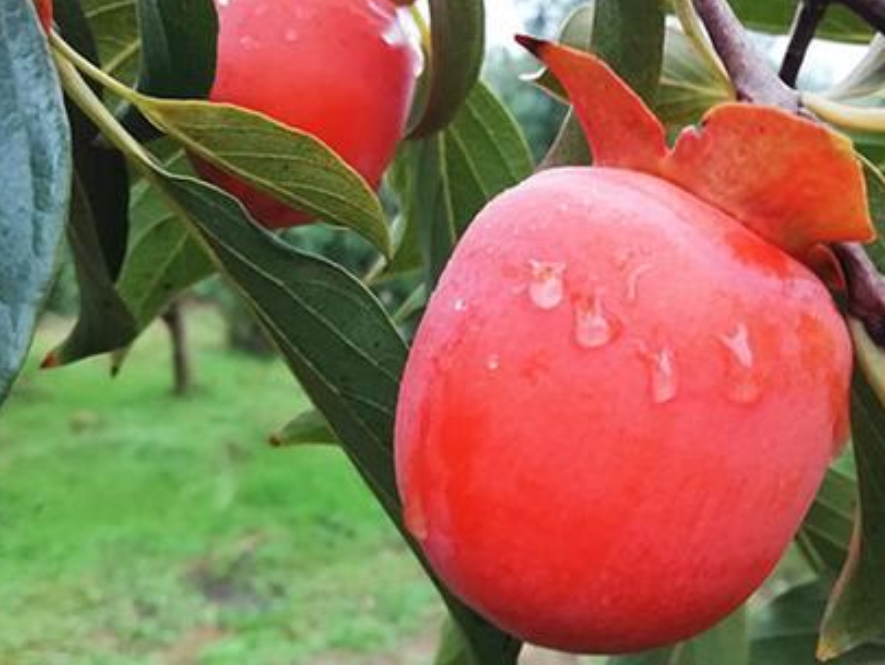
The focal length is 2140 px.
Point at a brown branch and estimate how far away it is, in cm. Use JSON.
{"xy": [800, 38], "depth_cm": 36.7}
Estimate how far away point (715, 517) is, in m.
0.270
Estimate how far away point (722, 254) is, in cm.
27.7
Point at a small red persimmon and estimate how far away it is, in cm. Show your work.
Location: (615, 412)
Endpoints: (540, 644), (685, 193)
Span in the image = sqrt((685 - 540)^2 + (644 - 193)^2) = 474 px
True span: about 6.0 cm
Depth = focal length * true span / span in the image = 2140 * 6.0 / 474 = 27.1 cm
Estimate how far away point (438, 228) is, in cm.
44.1
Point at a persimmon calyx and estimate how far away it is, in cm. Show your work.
Location: (726, 158)
Endpoints: (516, 40), (870, 219)
Span in the image = sqrt((870 - 516)^2 + (219 - 40)^2) = 397 px
True span: about 5.3 cm
Depth = focal length * true span / span in the image = 2140 * 5.3 / 397 = 28.6 cm
